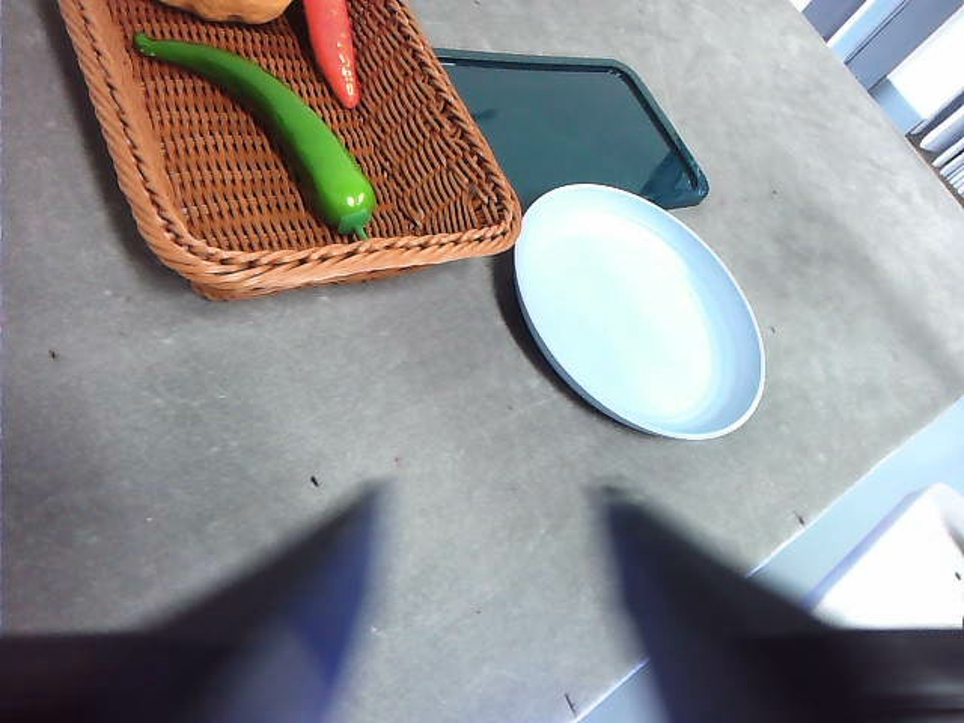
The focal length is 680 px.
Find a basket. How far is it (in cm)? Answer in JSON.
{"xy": [183, 249], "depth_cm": 27.6}
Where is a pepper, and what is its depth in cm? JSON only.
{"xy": [273, 113], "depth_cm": 37.2}
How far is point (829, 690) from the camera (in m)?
0.056
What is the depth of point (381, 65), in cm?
42.9
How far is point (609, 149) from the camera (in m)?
0.564
